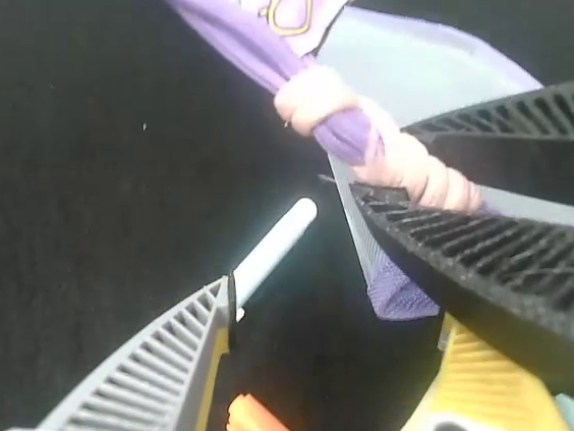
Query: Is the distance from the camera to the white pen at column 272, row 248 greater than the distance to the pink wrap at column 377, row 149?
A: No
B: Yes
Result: B: Yes
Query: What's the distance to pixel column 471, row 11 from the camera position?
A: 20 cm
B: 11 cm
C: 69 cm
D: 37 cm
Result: D: 37 cm
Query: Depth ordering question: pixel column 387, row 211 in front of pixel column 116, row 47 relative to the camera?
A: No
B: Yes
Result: B: Yes
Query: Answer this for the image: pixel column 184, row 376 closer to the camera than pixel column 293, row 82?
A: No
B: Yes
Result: B: Yes
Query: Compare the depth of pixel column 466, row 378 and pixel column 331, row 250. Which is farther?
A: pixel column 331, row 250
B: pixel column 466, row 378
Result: A: pixel column 331, row 250
